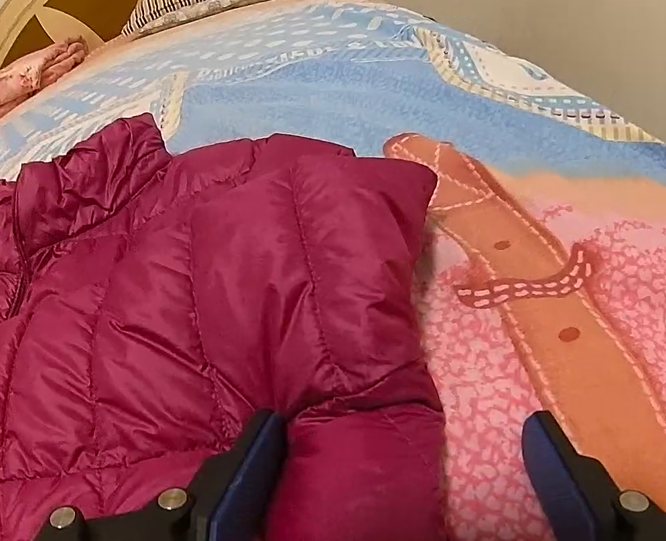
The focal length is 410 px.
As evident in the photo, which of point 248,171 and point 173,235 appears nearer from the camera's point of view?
point 173,235

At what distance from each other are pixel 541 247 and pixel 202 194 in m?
0.156

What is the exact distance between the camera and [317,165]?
16.0 cm

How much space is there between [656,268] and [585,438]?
0.087m

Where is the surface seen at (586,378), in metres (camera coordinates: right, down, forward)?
(0.079, 0.033, 0.109)

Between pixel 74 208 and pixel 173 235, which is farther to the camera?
pixel 74 208

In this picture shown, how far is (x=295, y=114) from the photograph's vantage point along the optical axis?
0.988ft

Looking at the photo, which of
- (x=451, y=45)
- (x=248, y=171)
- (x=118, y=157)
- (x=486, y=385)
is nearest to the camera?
(x=486, y=385)

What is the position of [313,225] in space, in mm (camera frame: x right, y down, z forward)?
(-7, -15, 135)

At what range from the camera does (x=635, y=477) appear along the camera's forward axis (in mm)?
82

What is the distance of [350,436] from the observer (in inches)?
3.76

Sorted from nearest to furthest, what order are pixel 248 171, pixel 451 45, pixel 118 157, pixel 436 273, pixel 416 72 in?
pixel 436 273 → pixel 248 171 → pixel 118 157 → pixel 416 72 → pixel 451 45

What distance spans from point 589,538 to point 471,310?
0.093 m

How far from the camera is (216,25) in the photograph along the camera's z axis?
818 mm

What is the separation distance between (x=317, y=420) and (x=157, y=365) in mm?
56

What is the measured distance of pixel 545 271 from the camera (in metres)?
0.146

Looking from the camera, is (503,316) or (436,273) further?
(436,273)

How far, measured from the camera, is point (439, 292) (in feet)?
0.487

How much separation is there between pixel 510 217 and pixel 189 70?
49.6 centimetres

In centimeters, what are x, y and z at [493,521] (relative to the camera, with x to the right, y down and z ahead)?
(4.0, 6.5, 8.7)

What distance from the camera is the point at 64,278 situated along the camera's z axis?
18.2cm

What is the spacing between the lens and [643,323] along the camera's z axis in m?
0.120

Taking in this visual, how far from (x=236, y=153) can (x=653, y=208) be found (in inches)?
9.20
